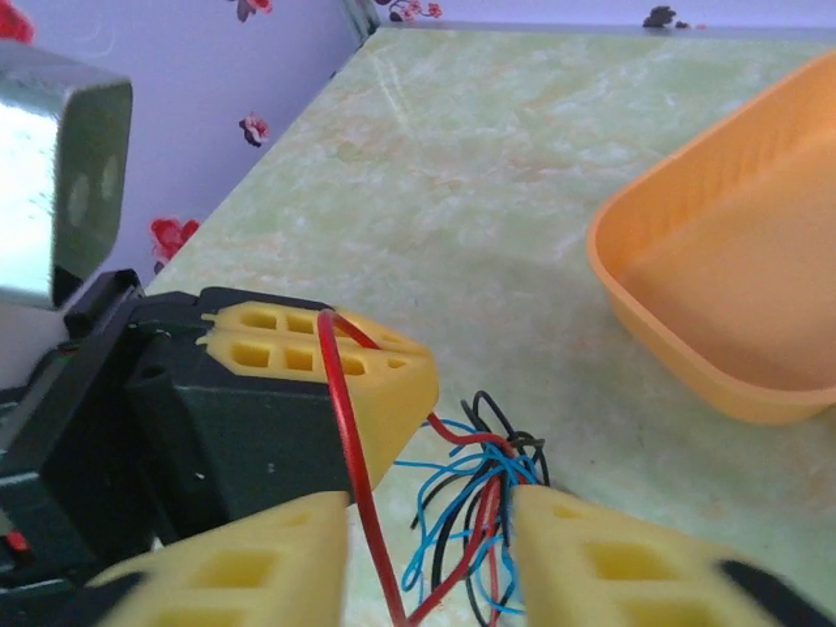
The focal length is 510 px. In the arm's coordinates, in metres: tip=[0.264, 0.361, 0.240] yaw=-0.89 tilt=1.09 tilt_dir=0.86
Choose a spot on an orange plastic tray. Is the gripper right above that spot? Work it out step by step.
Orange plastic tray: pixel (712, 254)
Going straight down, the gripper lands at: (576, 617)
Error right in the image ~ 0.129 m
Error up in the image ~ 0.204 m
Image right, in the arm's axes = (cos(yaw), sin(yaw)) = (cos(-0.89), sin(-0.89)) = (0.629, -0.777)
Image up, in the arm's axes = (-sin(yaw), cos(yaw)) = (0.777, 0.629)
Move = error right * image right + error up * image up = 0.129 * (0.629, -0.777) + 0.204 * (0.777, 0.629) = (0.240, 0.028) m
Target = tip + move = (0.264, 0.361) + (0.240, 0.028) = (0.504, 0.389) m
Length of the move = sqrt(0.240**2 + 0.028**2) = 0.242 m
Lined up (within 0.02 m)? 0.242 >= 0.02, so no
